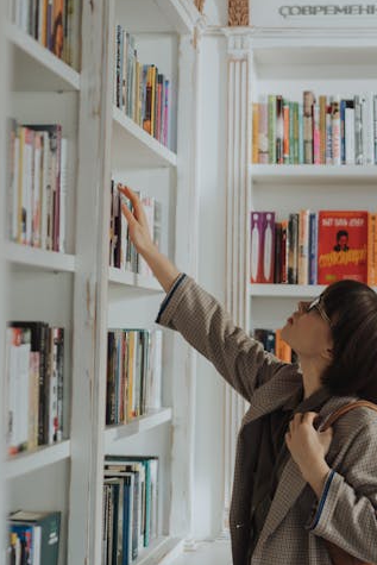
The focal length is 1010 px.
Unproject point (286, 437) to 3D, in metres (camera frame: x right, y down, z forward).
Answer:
(0.18, 0.29, 1.89)

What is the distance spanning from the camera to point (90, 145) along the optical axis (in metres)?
1.91

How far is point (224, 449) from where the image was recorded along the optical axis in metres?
3.07

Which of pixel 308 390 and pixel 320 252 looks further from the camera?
pixel 320 252

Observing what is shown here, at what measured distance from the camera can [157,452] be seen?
2.88 meters

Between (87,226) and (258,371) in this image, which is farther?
(258,371)

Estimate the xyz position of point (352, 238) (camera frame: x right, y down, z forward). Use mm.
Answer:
(513, -137, 3122)

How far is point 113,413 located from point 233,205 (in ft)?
3.34

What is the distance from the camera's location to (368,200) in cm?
330

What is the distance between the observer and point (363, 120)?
313 cm

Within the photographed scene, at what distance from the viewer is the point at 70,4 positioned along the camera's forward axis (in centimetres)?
187

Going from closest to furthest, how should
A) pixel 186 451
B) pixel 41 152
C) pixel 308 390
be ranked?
pixel 41 152, pixel 308 390, pixel 186 451

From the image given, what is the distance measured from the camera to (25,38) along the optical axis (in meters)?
1.65

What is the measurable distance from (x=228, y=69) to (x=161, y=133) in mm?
487

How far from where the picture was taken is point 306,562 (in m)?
1.89

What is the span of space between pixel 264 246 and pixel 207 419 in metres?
0.56

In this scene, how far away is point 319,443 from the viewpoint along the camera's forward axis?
1.85 m

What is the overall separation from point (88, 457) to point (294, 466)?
388mm

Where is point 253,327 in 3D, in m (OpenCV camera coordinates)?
(0.22, 0.15, 3.35)

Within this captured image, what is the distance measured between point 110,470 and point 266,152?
3.87ft

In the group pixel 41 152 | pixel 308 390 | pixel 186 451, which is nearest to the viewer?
pixel 41 152

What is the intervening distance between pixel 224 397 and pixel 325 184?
795mm

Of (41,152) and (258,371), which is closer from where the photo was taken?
(41,152)
